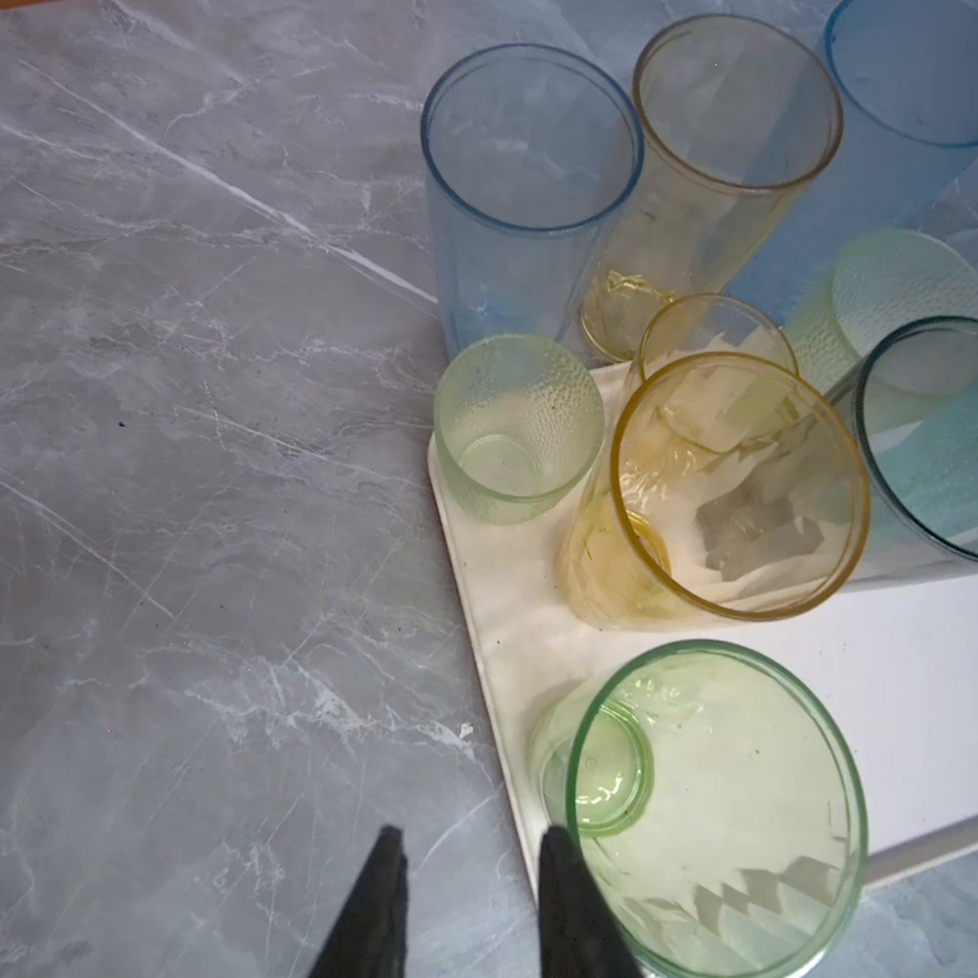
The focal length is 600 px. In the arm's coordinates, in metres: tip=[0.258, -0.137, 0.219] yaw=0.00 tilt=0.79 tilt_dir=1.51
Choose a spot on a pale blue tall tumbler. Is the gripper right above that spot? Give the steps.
Pale blue tall tumbler: at (919, 60)
Spot straight below the gripper: (439, 777)
Offset right in the picture: about 0.209 m
Offset up in the picture: about 0.287 m
Picture right, in the arm's axes = (cos(yaw), sin(yaw)) = (cos(0.00), sin(0.00)) = (1.000, 0.000)
Picture up, in the arm's axes = (-sin(yaw), cos(yaw)) = (0.000, 1.000)
Move = offset right * picture right + offset up * picture up = 0.209 * (1.000, 0.000) + 0.287 * (0.000, 1.000) = (0.209, 0.287) m
Goal = tip + move = (0.258, -0.137) + (0.209, 0.287) = (0.467, 0.150) m
Length of the move = sqrt(0.209^2 + 0.287^2) = 0.355 m
Lined up (within 0.02 m)? 0.355 >= 0.02, so no
